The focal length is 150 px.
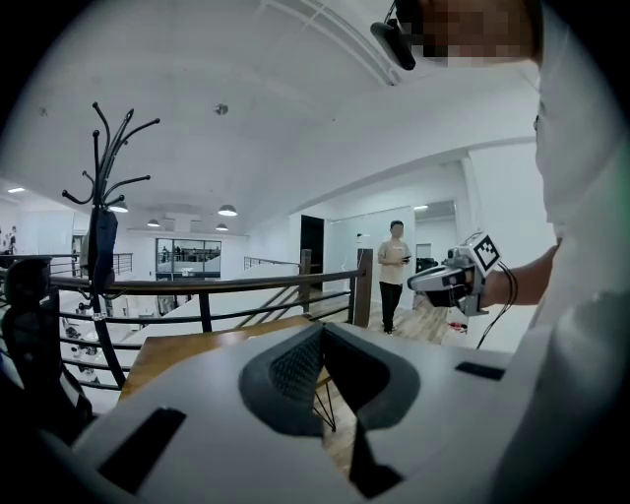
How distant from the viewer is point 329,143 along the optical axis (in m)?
2.209

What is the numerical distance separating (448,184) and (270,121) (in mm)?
3730

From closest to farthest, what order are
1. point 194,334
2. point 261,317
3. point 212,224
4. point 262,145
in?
point 194,334 < point 261,317 < point 262,145 < point 212,224

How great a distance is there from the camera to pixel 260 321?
92.94 inches

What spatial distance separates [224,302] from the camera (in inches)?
81.88

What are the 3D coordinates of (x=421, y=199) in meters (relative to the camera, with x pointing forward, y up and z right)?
(2.825, 1.170, 2.335)

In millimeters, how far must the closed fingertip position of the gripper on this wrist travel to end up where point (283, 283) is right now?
1031

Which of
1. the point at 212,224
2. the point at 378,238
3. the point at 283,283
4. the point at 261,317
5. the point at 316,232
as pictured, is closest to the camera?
the point at 283,283

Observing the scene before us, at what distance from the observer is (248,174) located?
3.735 m

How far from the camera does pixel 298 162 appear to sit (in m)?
2.916

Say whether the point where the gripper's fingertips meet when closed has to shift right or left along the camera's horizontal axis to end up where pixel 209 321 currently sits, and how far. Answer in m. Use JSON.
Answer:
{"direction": "left", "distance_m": 0.690}

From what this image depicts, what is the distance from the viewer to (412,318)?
8.156 feet

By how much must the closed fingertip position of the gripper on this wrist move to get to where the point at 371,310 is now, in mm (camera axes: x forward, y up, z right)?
(2975, -1271, 1204)

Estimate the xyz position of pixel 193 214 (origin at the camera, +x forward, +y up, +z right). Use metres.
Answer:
(4.855, 1.504, -4.968)

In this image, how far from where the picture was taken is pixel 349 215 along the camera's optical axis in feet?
14.479

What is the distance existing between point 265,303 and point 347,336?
2.685m

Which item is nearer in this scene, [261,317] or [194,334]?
[194,334]

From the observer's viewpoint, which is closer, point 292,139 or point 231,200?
point 292,139

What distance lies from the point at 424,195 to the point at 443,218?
2.126 metres

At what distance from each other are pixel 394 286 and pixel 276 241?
136.20 inches

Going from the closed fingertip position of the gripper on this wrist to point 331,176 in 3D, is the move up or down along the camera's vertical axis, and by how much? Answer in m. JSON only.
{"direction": "up", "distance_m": 1.221}

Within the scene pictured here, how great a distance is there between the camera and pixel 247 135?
2.389 metres

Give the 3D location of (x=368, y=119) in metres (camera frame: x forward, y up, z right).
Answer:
(1.587, 1.823, 0.707)

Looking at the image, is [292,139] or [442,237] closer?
[292,139]

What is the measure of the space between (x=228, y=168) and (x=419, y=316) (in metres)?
5.752

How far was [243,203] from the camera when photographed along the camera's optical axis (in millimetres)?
5130

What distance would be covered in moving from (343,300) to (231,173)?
4724 millimetres
